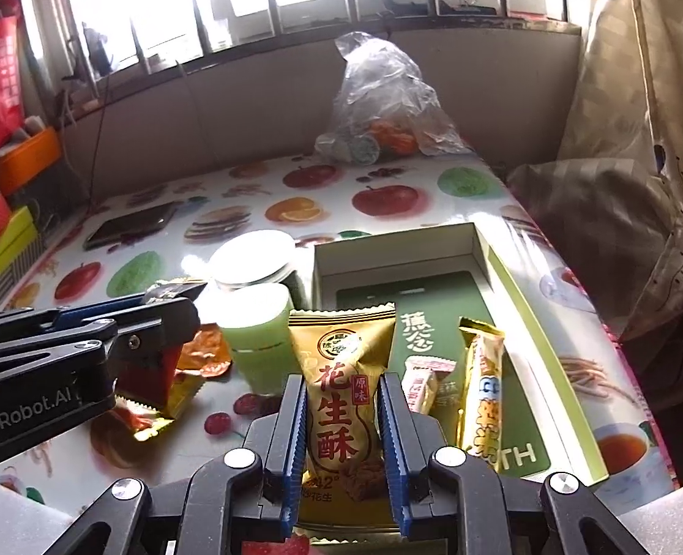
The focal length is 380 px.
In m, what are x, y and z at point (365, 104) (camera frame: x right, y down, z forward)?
(0.035, -0.248, 0.500)

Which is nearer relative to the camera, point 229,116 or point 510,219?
point 510,219

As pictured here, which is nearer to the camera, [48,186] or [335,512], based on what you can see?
[335,512]

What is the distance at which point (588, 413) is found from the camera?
7.44 inches

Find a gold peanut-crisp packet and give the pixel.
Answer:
(341, 416)

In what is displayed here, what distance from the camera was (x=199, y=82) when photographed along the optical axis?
23.69 inches

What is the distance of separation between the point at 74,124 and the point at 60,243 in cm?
27.7

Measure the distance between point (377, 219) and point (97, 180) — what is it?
643 millimetres

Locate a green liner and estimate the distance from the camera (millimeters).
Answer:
[447, 301], 292 millimeters

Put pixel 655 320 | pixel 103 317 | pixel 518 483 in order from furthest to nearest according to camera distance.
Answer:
pixel 655 320 → pixel 103 317 → pixel 518 483

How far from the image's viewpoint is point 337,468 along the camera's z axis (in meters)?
0.096

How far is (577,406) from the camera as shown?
0.542 ft

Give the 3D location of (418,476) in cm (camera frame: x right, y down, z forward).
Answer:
(1.7, 4.2, 7.1)

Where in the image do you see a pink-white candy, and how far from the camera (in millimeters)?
(423, 382), 215 millimeters

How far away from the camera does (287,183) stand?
0.549 m

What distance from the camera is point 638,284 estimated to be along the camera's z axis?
448 millimetres

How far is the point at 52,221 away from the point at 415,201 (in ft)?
2.453

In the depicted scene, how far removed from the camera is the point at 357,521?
90mm

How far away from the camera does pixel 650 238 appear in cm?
44.1

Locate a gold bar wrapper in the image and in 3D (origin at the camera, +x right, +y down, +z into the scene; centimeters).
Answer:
[485, 391], at (8.2, 6.5, 19.7)

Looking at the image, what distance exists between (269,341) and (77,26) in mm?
813
